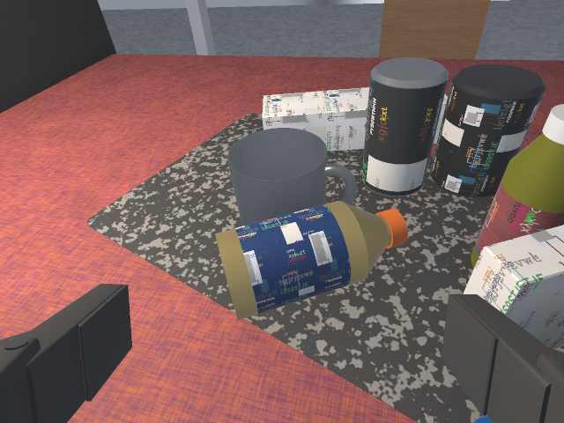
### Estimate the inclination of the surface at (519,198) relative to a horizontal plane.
89°

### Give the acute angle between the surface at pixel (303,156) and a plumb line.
1°

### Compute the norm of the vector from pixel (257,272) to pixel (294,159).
162 mm

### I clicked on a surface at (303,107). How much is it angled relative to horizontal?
0°

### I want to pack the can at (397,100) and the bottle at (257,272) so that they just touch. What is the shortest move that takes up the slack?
64 mm

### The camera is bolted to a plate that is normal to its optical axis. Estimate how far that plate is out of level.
49°

